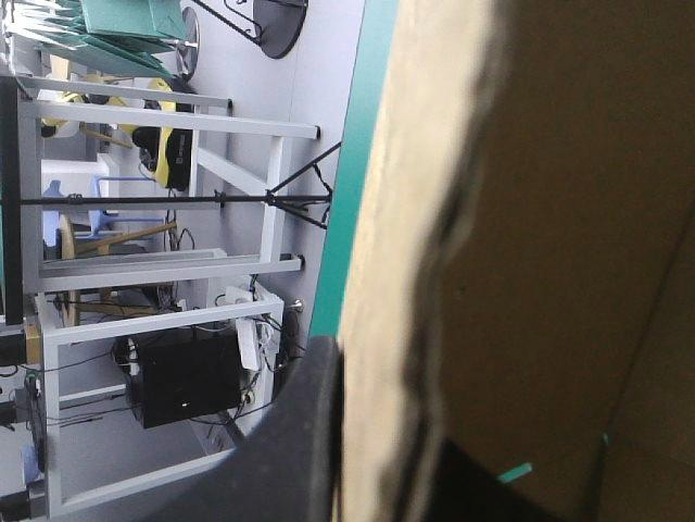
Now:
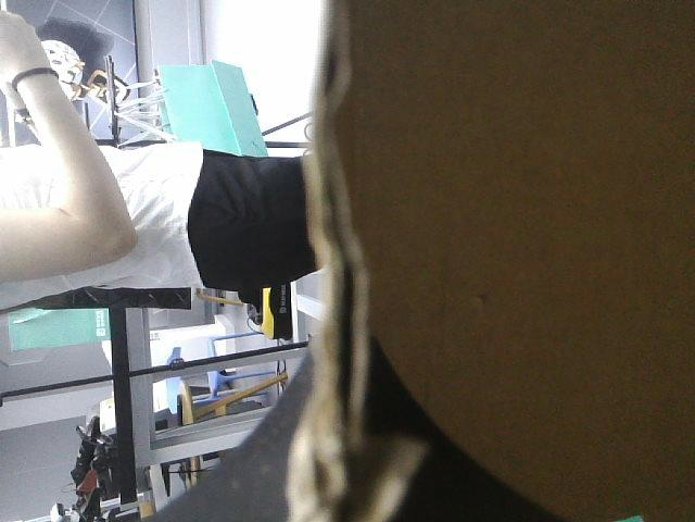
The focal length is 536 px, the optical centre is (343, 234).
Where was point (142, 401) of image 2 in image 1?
[32, 232]
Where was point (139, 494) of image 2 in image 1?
[25, 317]
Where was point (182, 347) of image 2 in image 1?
[62, 181]
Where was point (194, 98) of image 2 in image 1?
out of view
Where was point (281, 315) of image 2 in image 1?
[178, 166]
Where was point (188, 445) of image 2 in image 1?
[78, 278]
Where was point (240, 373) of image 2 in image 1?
[123, 216]
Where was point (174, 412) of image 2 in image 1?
[51, 245]
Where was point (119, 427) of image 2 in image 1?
[7, 254]
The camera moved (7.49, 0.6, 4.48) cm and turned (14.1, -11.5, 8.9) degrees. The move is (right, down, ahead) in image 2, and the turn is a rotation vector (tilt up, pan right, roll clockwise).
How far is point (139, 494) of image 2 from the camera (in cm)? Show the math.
Same point in image 1: (25, 317)
Lens distortion: small
With the camera's turn undone = (25, 317) rotated by (-14.1, 11.5, -8.9) degrees = (164, 487)
Parallax in x = 164 - 139 = 25 px
Pixels from centre = 164 - 343 = -179 px
Depth = (focal length * move right - pixels from centre * move ahead) / parallax = (536 * 7.49 - (-179) * 4.48) / 25 = (4014.64 - (-801.92)) / 25 = 4816.56 / 25 = 192.7 cm
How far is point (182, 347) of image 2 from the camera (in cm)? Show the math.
Same point in image 1: (62, 181)
Lens distortion: small
With the camera's turn undone = (62, 181) rotated by (-14.1, 11.5, -8.9) degrees = (190, 346)
Parallax in x = 190 - 182 = 8 px, too small to triangulate
Depth by eye ≈ 535.7 cm
